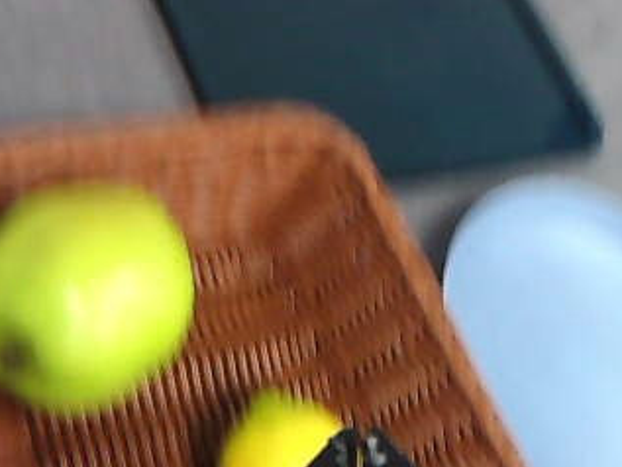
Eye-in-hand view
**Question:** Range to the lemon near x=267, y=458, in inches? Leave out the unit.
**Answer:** 12.1

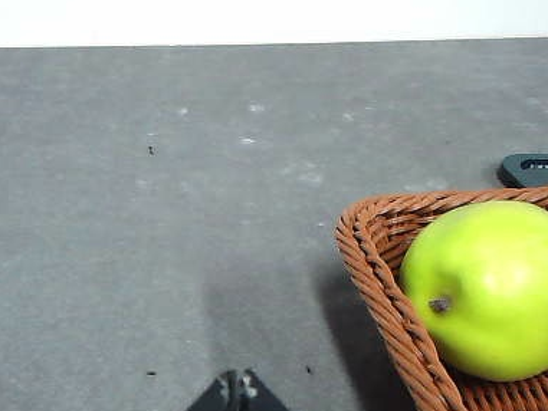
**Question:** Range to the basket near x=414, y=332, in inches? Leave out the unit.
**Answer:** 9.0

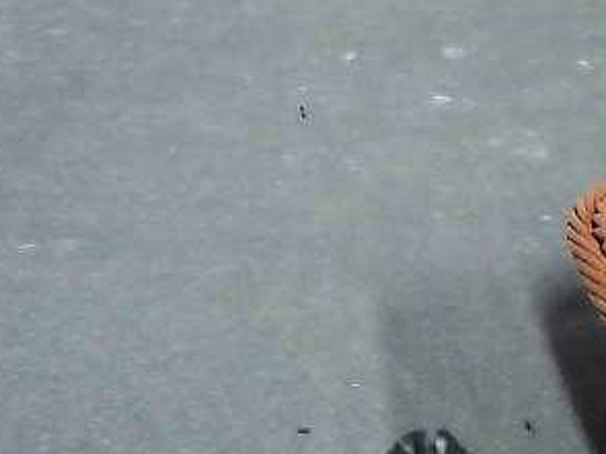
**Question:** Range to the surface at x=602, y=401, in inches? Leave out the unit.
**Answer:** 12.1

